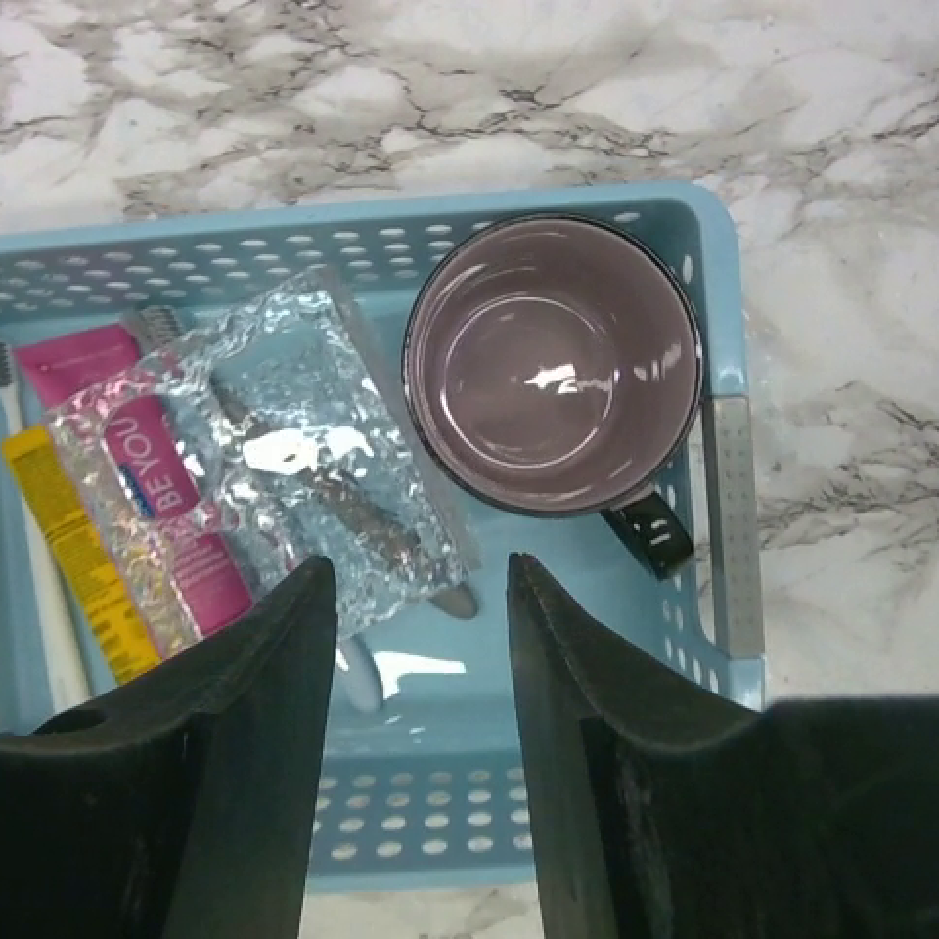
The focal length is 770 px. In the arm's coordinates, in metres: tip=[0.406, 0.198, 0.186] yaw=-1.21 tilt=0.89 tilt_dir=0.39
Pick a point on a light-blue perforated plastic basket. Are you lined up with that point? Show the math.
Light-blue perforated plastic basket: pixel (212, 223)
Where the gripper would land if lowered straight down: (442, 548)
Gap right in the picture: about -0.068 m
Gap up in the picture: about 0.098 m
Picture right, in the arm's axes = (cos(yaw), sin(yaw)) = (cos(-1.21), sin(-1.21)) = (0.353, -0.936)
Picture up, in the arm's axes = (-sin(yaw), cos(yaw)) = (0.936, 0.353)
Move = gap right * picture right + gap up * picture up = -0.068 * (0.353, -0.936) + 0.098 * (0.936, 0.353) = (0.068, 0.098) m
New position = tip + move = (0.406, 0.198) + (0.068, 0.098) = (0.474, 0.296) m
Length of the move = sqrt(0.068^2 + 0.098^2) = 0.119 m
Lined up (within 0.02 m)? 0.119 >= 0.02, so no
